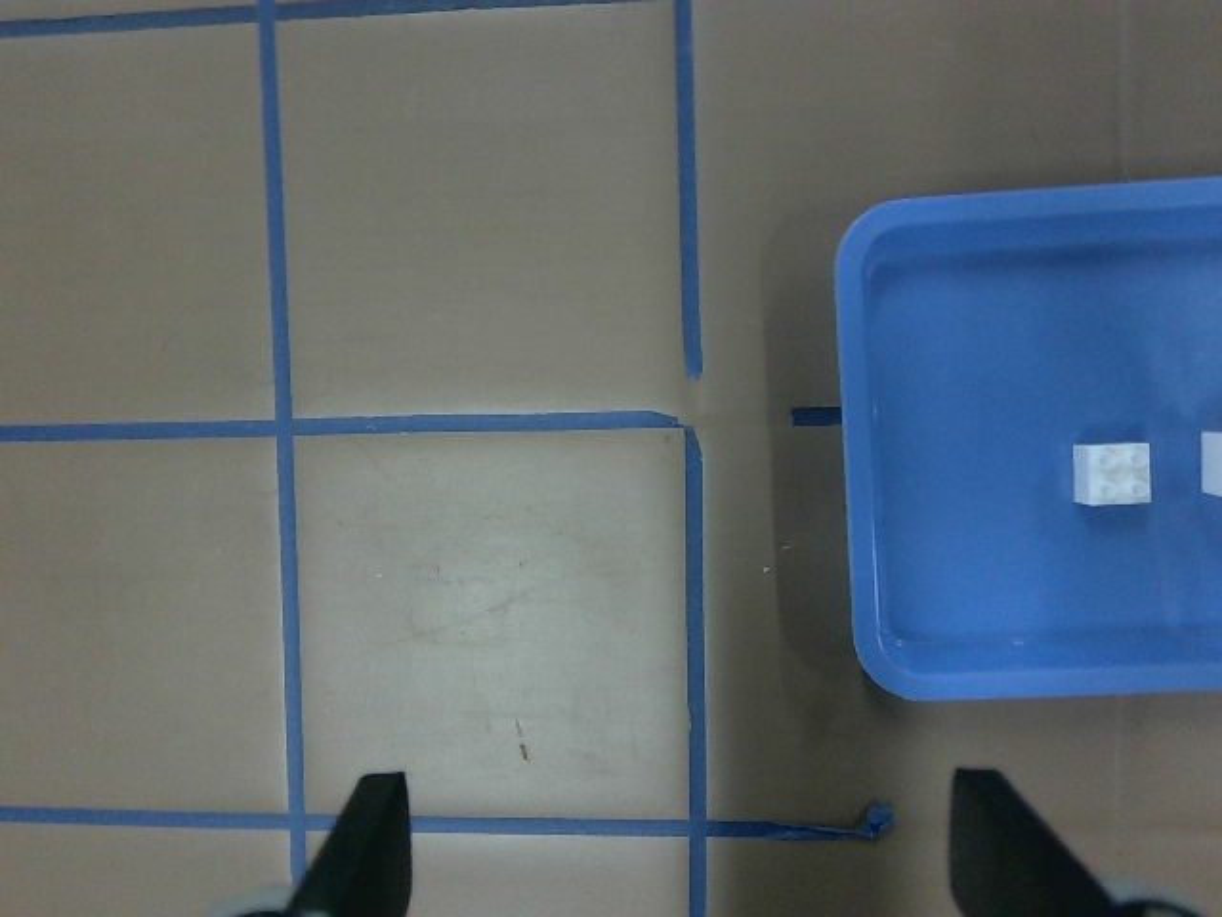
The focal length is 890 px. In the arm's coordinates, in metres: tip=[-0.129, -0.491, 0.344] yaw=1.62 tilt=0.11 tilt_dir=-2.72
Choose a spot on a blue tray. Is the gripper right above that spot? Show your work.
Blue tray: at (1020, 325)
Going straight down, the gripper lands at: (667, 554)
Offset right in the picture ≈ 0.198 m
Offset up in the picture ≈ 0.127 m
Picture right, in the arm's axes = (cos(yaw), sin(yaw)) = (cos(1.62), sin(1.62)) = (-0.049, 0.999)
Picture up, in the arm's axes = (-sin(yaw), cos(yaw)) = (-0.999, -0.049)
Move = offset right × picture right + offset up × picture up = 0.198 × (-0.049, 0.999) + 0.127 × (-0.999, -0.049) = (-0.137, 0.192) m
Goal = tip + move = (-0.129, -0.491) + (-0.137, 0.192) = (-0.266, -0.299) m
Length of the move = √((-0.137)² + 0.192²) = 0.236 m
Lined up (within 0.02 m)? 0.236 ≥ 0.02, so no
